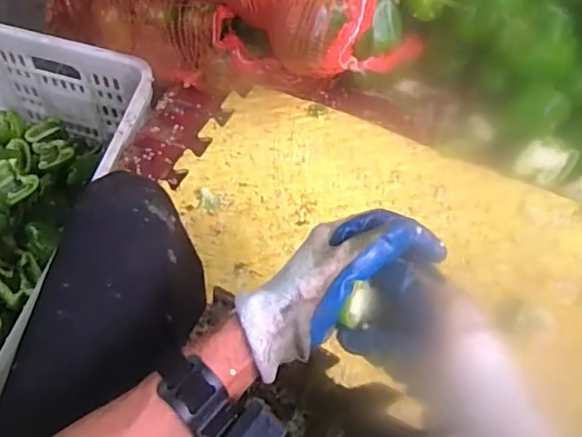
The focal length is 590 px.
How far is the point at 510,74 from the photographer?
2.368 feet

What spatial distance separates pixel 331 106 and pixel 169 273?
36.7 centimetres

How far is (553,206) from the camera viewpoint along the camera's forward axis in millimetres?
708

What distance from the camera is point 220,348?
1.360ft

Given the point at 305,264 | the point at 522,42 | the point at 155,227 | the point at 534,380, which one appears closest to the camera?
the point at 305,264

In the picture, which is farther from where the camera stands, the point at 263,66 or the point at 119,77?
the point at 119,77

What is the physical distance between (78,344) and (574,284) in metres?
0.510

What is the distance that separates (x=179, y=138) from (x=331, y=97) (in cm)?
21.1

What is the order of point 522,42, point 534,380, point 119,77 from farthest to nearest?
1. point 119,77
2. point 522,42
3. point 534,380

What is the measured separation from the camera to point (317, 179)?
710mm

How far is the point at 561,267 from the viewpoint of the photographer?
674 mm

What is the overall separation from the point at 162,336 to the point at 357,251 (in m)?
0.184

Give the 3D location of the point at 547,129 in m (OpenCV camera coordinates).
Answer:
(0.287, -0.105, 0.720)

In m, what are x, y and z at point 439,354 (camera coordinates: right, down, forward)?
(0.092, 0.086, 0.409)

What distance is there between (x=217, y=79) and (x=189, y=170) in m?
0.137

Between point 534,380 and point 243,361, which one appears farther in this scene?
point 534,380

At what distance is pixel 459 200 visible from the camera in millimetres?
716

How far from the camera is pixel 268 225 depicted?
2.215ft

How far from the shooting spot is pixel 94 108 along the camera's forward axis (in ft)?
3.024

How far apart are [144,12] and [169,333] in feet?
1.483

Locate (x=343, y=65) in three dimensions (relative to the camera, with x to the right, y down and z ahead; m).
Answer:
(0.055, -0.170, 0.654)

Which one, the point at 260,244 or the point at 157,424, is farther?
the point at 260,244

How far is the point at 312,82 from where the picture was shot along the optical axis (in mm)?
772
